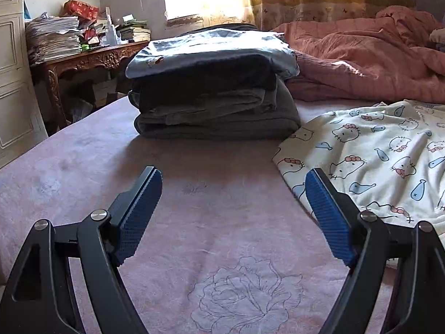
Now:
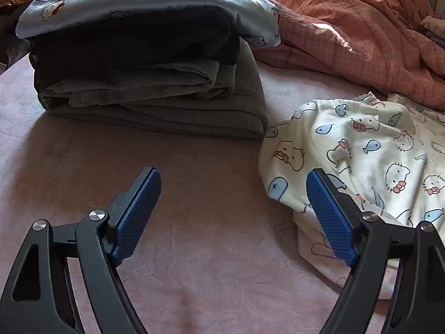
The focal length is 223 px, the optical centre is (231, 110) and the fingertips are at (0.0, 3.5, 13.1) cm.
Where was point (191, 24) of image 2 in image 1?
[245, 66]
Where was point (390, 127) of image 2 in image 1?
[394, 117]
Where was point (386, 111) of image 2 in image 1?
[391, 107]
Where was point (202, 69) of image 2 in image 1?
[255, 93]
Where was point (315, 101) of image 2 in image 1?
[334, 111]
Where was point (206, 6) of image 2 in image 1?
[252, 55]
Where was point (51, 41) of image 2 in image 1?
[149, 82]
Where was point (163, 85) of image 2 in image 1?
[233, 104]
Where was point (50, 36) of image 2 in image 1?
[152, 77]
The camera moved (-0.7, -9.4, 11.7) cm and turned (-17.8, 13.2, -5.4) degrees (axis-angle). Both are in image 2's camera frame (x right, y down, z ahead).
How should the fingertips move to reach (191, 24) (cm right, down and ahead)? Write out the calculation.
Same point in image 1: (245, 66)
Lens distortion: too large to triangulate
Depth by eye ≈ 18.3 cm
Right of the camera ≈ -3.5 cm
Down from the camera ≈ -7.5 cm
Offset = (right, down, depth) − fingertips = (-3.5, -7.5, 18.3) − (0.0, 3.5, 13.1) = (-3.5, -11.0, 5.2) cm
Is that point where the fingertips would close? no
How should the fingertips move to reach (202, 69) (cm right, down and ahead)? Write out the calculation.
Same point in image 1: (255, 93)
Lens distortion: small
Corrected for the turn = (255, 93) rotated by (17.8, -13.2, 5.4) degrees = (208, 19)
Disparity in y = 19 − 69 = -50 px
Pixels from centre = 19 − 110 = -91 px
Depth = (focal length × move down − pixels from centre × move ahead) ÷ disparity = (223 × (-9.4) − (-91) × 11.7) ÷ (-50) = (-2096.2 − (-1064.7)) ÷ (-50) = -1031.5 ÷ (-50) = 20.6 cm
Right of the camera = (x − centre x) × depth ÷ focal length = (202 − 231) × 20.6 ÷ 223 = -2.7 cm
Down from the camera = (y − centre y) × depth ÷ focal length = (69 − 110) × 20.6 ÷ 223 = -3.8 cm
Offset = (right, down, depth) − fingertips = (-2.7, -3.8, 20.6) − (0.0, 3.5, 13.1) = (-2.7, -7.3, 7.5) cm
Is that point where the fingertips would close? no
